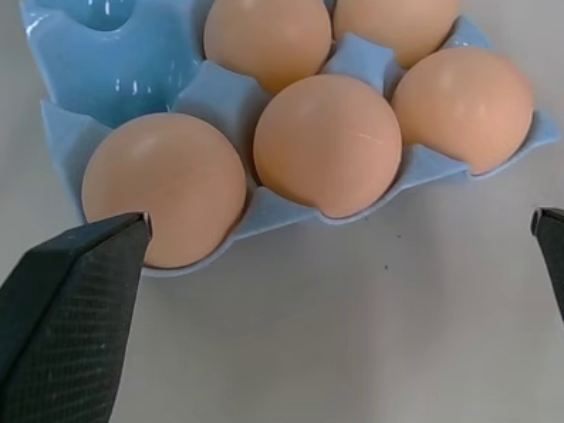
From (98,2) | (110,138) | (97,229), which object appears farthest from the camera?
(98,2)

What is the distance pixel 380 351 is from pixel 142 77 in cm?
11.5

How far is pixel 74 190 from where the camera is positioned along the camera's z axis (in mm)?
149

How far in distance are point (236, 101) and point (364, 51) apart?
1.84 inches

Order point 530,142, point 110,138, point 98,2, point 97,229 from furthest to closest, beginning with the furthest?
point 98,2, point 530,142, point 110,138, point 97,229

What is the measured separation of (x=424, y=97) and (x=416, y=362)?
7.5 centimetres

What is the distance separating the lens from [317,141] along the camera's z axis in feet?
0.48

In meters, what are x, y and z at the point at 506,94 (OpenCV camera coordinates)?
(0.065, -0.034, 0.158)

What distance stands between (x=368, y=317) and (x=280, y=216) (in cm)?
3.8

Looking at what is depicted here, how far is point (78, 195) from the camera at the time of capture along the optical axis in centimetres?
14.9

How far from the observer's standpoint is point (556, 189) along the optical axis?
0.599 feet

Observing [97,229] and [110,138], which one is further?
[110,138]

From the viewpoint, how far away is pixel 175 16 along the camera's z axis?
18.0cm

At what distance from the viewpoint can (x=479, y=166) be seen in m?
0.16

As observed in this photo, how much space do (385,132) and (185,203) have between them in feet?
0.18

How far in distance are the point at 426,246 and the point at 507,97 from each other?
5.0 centimetres

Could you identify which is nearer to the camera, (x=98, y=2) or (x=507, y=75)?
(x=507, y=75)

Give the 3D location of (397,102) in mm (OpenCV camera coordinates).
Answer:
(35, -33, 169)

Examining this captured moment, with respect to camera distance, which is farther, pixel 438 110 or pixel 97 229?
pixel 438 110

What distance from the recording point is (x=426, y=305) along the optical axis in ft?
0.51

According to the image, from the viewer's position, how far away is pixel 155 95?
0.622 feet

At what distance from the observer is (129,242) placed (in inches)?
3.68

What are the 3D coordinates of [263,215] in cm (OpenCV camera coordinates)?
(-0.5, 0.1, 14.4)
